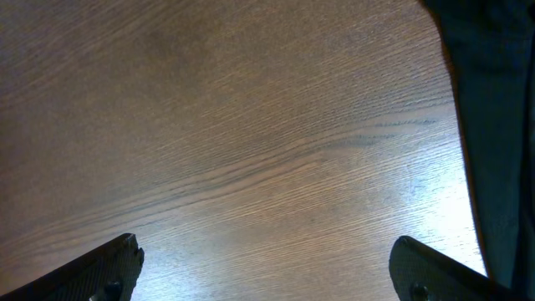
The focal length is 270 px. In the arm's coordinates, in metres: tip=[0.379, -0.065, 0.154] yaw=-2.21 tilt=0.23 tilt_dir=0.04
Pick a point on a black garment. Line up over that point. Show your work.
Black garment: at (487, 26)
Spot straight below the gripper: (291, 144)
Gap right in the image ≈ 0.141 m
Gap up in the image ≈ 0.097 m
Image right, in the arm's axes = (cos(yaw), sin(yaw)) = (cos(-2.21), sin(-2.21)) = (-0.597, -0.803)
Image up, in the arm's axes = (-sin(yaw), cos(yaw)) = (0.803, -0.597)
Move = gap right × image right + gap up × image up = 0.141 × (-0.597, -0.803) + 0.097 × (0.803, -0.597) = (-0.006, -0.171) m
Target = tip + move = (0.379, -0.065) + (-0.006, -0.171) = (0.373, -0.236) m
Length of the move = √((-0.006)² + (-0.171)²) = 0.171 m
Lined up before the move (within 0.02 m)? 0.171 ≥ 0.02, so no
